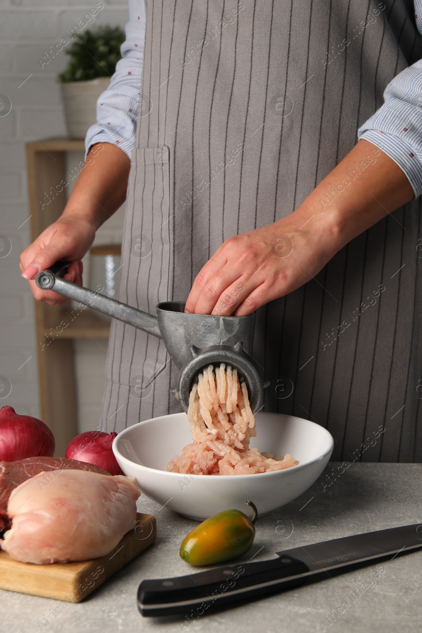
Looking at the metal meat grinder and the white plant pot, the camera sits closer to the metal meat grinder.
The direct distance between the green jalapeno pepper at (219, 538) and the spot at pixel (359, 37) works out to 21.8 inches.
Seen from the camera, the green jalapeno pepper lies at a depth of 26.6 inches.
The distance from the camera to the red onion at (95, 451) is 32.4 inches.
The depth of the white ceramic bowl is 27.8 inches.
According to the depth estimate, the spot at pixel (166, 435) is 34.0 inches from the camera.
